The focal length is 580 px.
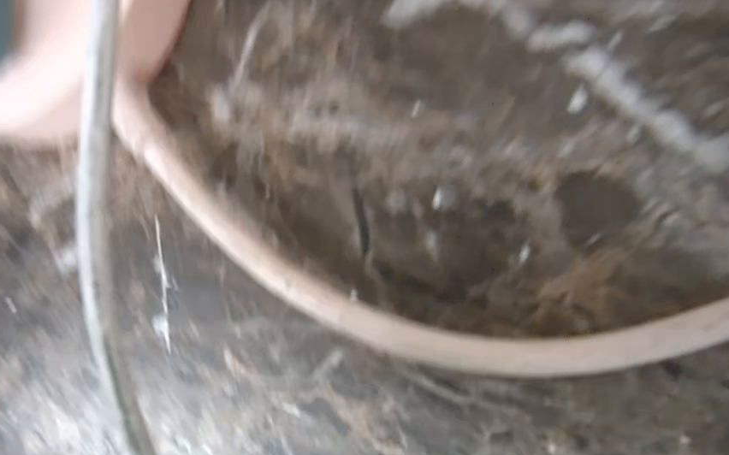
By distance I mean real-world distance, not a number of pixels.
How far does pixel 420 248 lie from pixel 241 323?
0.049m

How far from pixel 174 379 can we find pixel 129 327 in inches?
0.76

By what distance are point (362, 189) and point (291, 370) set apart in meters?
0.048

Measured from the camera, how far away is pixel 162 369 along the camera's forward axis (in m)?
0.154

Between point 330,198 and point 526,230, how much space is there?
0.145 feet

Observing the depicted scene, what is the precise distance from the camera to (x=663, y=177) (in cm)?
14.7

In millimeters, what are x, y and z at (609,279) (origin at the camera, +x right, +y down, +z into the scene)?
(50, 11, 148)

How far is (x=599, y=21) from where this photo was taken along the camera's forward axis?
147 millimetres

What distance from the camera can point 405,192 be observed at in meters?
0.150

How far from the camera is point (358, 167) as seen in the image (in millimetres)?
150

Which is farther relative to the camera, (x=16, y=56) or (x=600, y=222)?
(x=600, y=222)

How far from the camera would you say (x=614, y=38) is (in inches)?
5.80

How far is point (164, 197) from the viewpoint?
15.3 cm

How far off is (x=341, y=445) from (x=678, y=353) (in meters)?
0.073

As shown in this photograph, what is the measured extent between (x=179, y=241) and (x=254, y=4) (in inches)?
2.41

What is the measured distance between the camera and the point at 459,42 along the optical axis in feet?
0.488

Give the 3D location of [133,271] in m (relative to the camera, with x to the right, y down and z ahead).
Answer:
(-0.065, 0.012, 0.154)

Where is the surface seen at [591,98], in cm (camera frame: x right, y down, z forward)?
(4.6, -2.5, 14.8)

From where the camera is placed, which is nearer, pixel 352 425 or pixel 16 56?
pixel 16 56

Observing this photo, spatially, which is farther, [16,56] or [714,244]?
[714,244]

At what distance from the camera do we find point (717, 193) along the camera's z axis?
14.7cm
